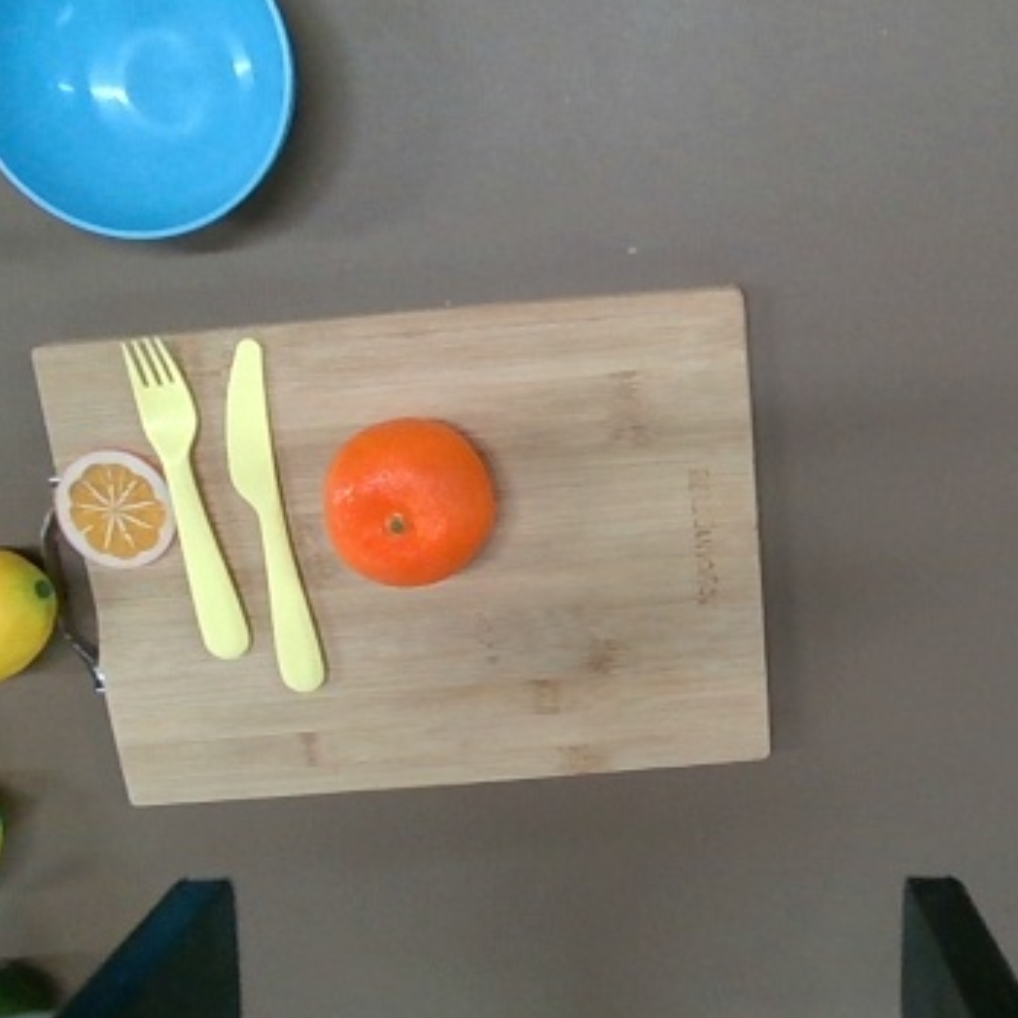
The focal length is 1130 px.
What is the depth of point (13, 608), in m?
0.521
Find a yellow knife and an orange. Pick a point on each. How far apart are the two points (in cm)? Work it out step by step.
Yellow knife: at (249, 427), depth ~ 52.8 cm
Orange: at (406, 485), depth ~ 48.2 cm
Difference in the image plane ~ 8.8 cm
Depth difference = 52.8 - 48.2 = 4.6 cm
Total distance = sqrt(difference in the image plane**2 + depth difference**2) = sqrt(8.8**2 + 4.6**2) = 9.9 cm
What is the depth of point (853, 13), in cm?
50.0
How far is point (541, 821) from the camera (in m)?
0.594
